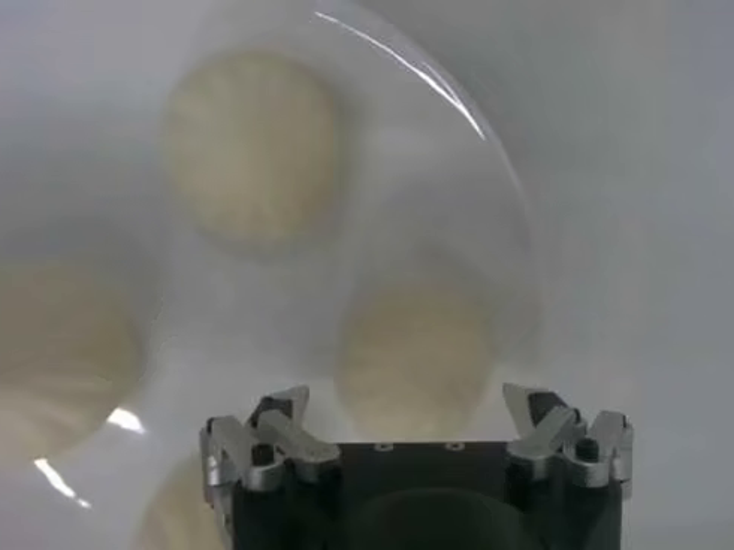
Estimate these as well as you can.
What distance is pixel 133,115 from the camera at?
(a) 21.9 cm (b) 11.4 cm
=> a
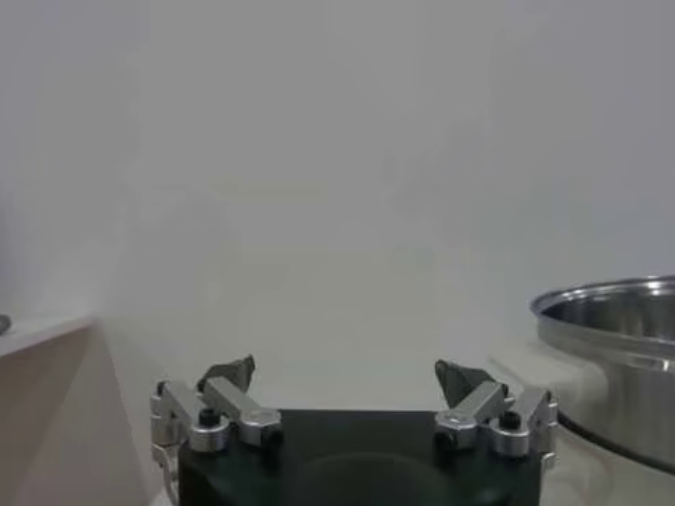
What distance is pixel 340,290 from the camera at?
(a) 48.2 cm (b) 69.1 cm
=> b
